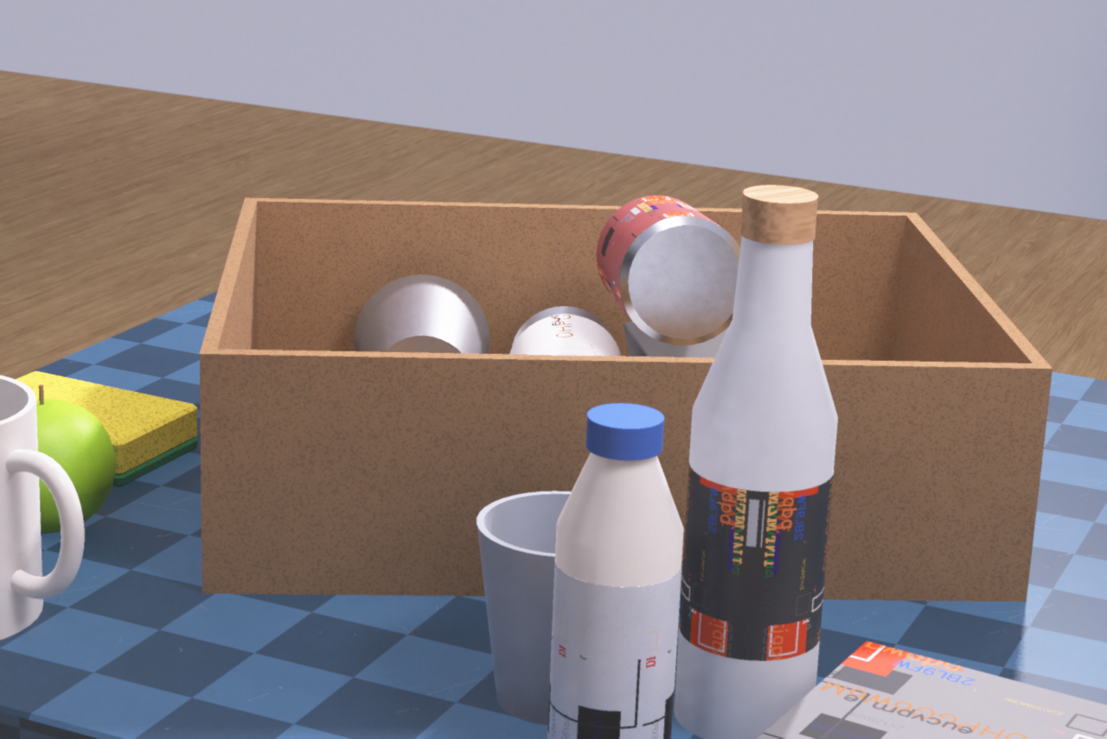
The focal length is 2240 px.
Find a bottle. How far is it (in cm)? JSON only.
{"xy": [758, 489], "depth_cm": 90.3}
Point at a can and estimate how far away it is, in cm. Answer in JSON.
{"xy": [669, 269], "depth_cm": 112.5}
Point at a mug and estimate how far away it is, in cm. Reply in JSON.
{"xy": [24, 514], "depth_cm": 100.8}
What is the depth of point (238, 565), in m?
1.06
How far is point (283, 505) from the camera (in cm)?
105.6
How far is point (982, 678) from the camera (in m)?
0.95
